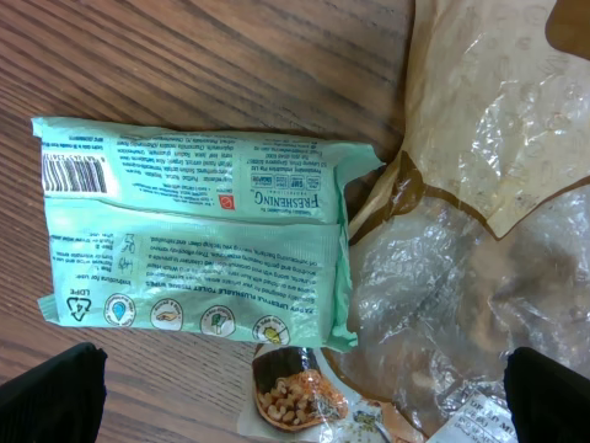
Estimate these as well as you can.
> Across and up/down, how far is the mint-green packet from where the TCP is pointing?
left 3.9 centimetres, up 1.7 centimetres
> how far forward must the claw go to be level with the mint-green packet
4.9 centimetres
